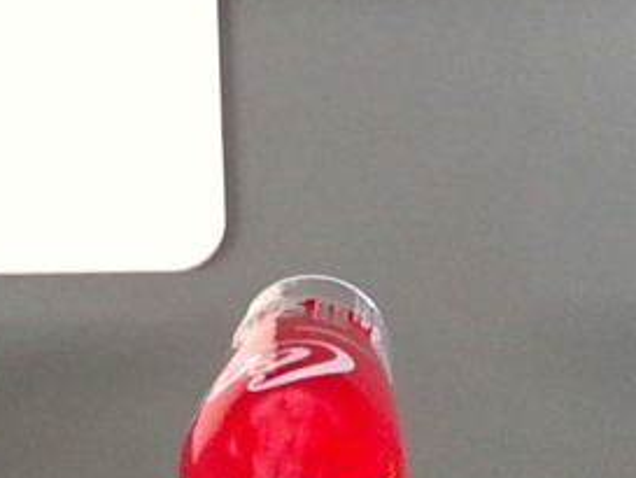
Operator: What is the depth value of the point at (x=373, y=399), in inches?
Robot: 7.8 inches
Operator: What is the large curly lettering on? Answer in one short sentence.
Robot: The curly lettering is on the red bottle-like object.
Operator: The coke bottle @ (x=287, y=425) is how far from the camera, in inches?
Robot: 7.1 inches
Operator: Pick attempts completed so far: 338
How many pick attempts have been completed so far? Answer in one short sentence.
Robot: So far, 338 pick attempts have been completed.
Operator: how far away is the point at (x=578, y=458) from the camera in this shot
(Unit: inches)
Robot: 24.2 inches
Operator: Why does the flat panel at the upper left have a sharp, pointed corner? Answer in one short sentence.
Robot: Its visible corner is actually rounded, not sharp and pointed.
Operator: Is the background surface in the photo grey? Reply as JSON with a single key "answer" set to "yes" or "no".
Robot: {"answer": "yes"}
